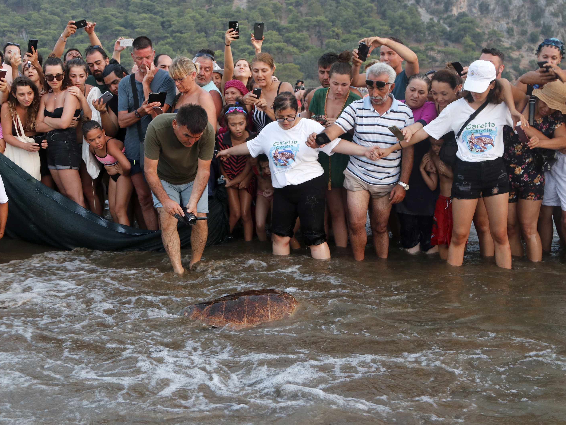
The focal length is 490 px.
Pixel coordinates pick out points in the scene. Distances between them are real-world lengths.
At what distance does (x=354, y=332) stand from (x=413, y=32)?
60.9 m

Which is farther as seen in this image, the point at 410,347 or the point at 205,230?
the point at 205,230

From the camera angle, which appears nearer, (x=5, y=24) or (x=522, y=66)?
(x=5, y=24)

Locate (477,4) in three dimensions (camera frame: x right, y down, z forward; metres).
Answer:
(25.59, -27.31, 65.33)

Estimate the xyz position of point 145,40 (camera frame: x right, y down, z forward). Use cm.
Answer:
(-152, -189, 541)

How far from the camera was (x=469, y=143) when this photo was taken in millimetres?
4396

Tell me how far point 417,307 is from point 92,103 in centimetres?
402

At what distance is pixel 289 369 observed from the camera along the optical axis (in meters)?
2.96

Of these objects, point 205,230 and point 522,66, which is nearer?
point 205,230

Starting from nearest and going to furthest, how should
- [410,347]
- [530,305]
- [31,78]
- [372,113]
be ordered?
1. [410,347]
2. [530,305]
3. [372,113]
4. [31,78]

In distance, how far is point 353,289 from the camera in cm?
430

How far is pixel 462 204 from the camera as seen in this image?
4.49 metres

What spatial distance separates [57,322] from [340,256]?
9.27 ft

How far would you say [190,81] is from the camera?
4889 mm

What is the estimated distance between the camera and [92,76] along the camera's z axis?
6234 mm

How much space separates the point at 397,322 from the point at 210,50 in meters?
4.57

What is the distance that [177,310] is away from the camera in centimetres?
381

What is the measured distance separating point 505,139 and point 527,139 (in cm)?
20

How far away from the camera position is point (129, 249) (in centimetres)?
539

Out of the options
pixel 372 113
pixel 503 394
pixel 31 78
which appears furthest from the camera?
pixel 31 78

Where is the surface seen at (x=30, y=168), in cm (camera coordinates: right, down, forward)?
(-276, -48, 536)

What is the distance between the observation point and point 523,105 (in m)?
4.62

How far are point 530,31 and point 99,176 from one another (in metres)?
69.6
